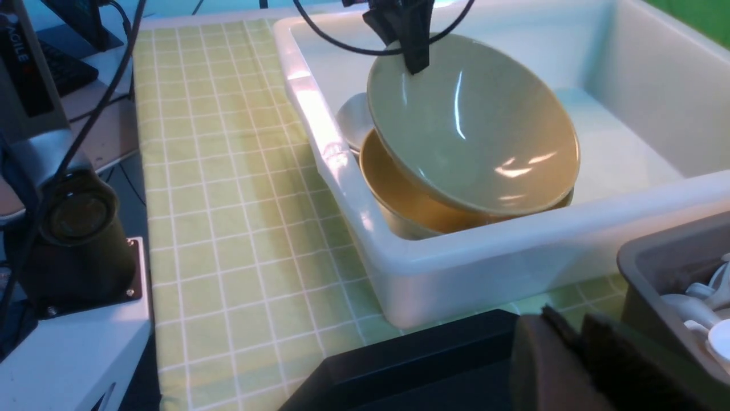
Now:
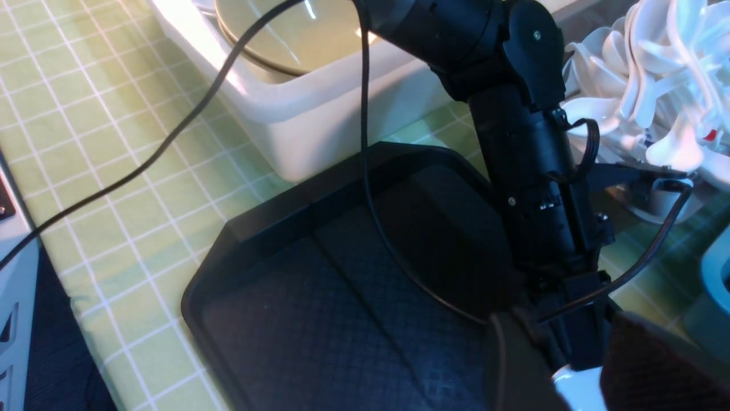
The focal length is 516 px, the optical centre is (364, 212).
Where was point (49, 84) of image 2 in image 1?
[206, 187]
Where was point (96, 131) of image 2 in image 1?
[232, 237]
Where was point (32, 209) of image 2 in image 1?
[156, 298]
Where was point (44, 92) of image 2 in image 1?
[200, 193]
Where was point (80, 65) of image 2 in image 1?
[236, 176]
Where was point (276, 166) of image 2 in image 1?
[387, 310]
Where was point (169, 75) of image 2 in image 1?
[308, 199]
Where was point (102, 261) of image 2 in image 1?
[201, 367]
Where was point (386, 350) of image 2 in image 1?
out of view
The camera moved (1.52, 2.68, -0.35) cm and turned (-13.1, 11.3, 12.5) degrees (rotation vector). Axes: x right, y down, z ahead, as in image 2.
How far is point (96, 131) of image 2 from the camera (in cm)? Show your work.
In image 1: (232, 237)
Lens distortion: small
Corrected for the turn = (232, 237) rotated by (13.1, -11.3, -12.5) degrees = (111, 158)
Parallax in y = 158 - 131 = 27 px
Pixels from centre = 158 - 212 = -54 px
Depth = (focal length * move down - pixels from centre * move ahead) / parallax = (516 * 2.68 - (-54) * (-0.35)) / 27 = (1382.88 - 18.9) / 27 = 1363.98 / 27 = 50.5 cm
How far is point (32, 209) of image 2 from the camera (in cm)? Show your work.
In image 1: (156, 298)
Lens distortion: small
Corrected for the turn = (156, 298) rotated by (13.1, -11.3, -12.5) degrees = (46, 240)
Parallax in y = 240 - 209 = 31 px
Pixels from centre = 240 - 212 = 28 px
Depth = (focal length * move down - pixels from centre * move ahead) / parallax = (516 * 2.68 - 28 * (-0.35)) / 31 = (1382.88 - (-9.8)) / 31 = 1392.68 / 31 = 44.9 cm
